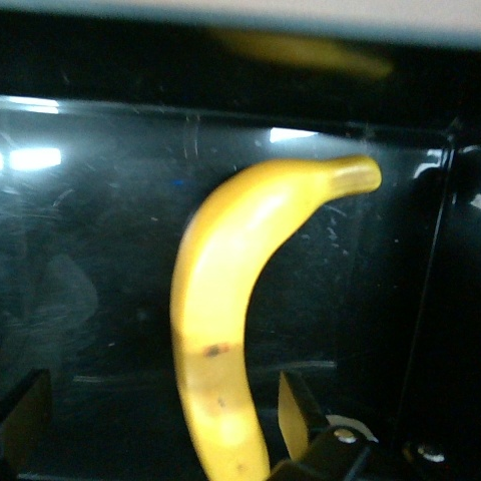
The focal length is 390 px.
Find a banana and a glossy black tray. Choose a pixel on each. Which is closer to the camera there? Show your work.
Banana: at (226, 332), depth: about 17.3 cm
Glossy black tray: at (47, 332), depth: about 21.5 cm
Comparison: 17.3 < 21.5
Answer: banana
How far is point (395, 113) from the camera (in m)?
0.18
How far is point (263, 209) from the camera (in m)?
0.16
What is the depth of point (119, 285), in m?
0.21
